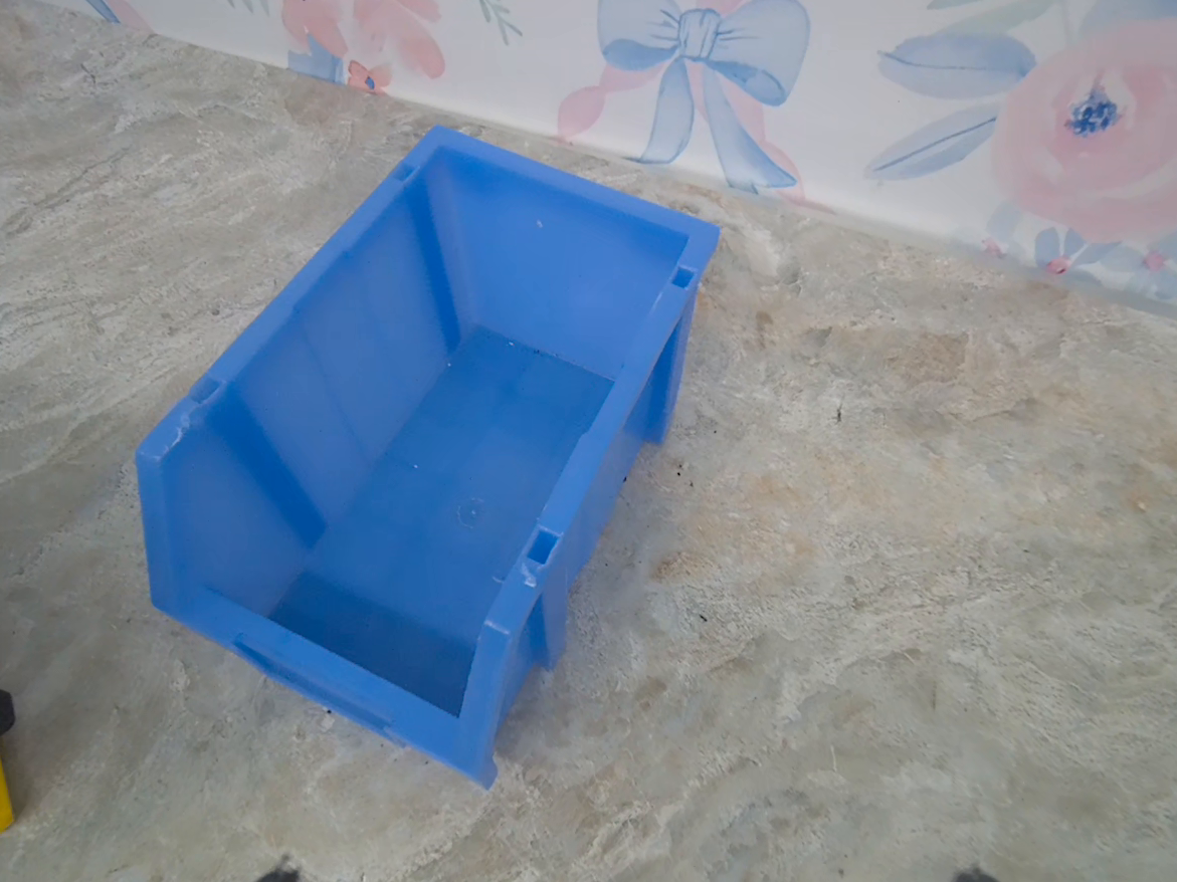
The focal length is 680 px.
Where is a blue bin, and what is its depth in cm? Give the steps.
Pixel: (256, 506)
Opposite edges: (284, 682), (543, 165)
Size in pixels = √((543 − 284)² + (682 − 165)²) = 578 px
Actual size ≈ 24.6 cm
Depth = focal length × actual size / size in pixels = 680 × 24.6 / 578 = 28.9 cm
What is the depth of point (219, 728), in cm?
30.9
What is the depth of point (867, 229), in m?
0.512
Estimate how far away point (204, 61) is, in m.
0.536
